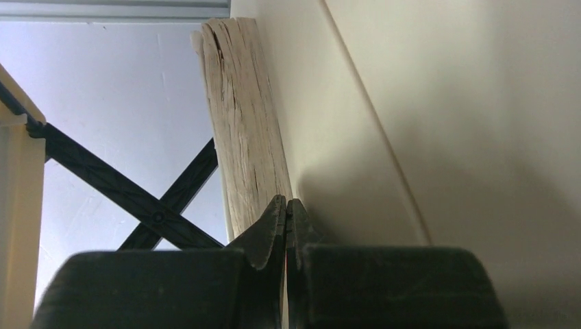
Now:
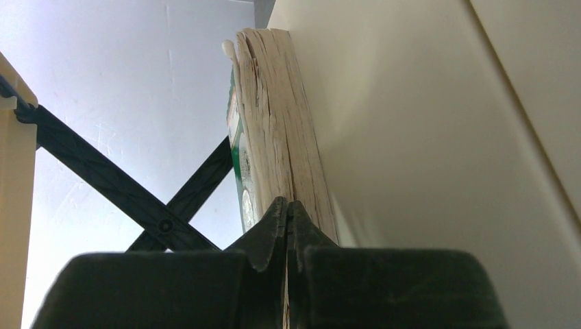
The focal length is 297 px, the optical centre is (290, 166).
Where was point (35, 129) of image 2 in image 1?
[44, 143]
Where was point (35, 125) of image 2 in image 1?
[44, 139]
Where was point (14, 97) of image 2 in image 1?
[25, 114]
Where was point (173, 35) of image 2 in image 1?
[165, 58]
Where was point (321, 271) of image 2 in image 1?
on the gripper
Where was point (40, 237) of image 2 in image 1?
[57, 249]
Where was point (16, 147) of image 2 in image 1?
[28, 157]
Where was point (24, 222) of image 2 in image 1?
[36, 220]
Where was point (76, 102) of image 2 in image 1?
[83, 125]
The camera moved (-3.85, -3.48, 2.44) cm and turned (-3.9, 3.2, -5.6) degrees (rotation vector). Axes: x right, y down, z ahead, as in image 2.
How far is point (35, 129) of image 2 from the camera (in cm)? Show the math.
Match in image 1: (44, 143)
Lens distortion: small
Corrected for the turn = (44, 143) rotated by (3.9, -3.2, 5.6) degrees = (16, 95)
Disparity in y = 95 − 129 = -34 px
Pixels from centre = 95 − 166 = -71 px
Depth = (focal length × move down − pixels from centre × move ahead) / disparity = (297 × (-3.48) − (-71) × 2.44) / (-34) = (-1033.56 − (-173.24)) / (-34) = -860.32 / (-34) = 25.3 cm
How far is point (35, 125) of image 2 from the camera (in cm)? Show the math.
Match in image 1: (44, 139)
Lens distortion: small
Corrected for the turn = (44, 139) rotated by (3.9, -3.2, 5.6) degrees = (17, 90)
Disparity in y = 90 − 125 = -35 px
Pixels from centre = 90 − 166 = -76 px
Depth = (focal length × move down − pixels from centre × move ahead) / disparity = (297 × (-3.48) − (-76) × 2.44) / (-35) = (-1033.56 − (-185.44)) / (-35) = -848.12 / (-35) = 24.2 cm
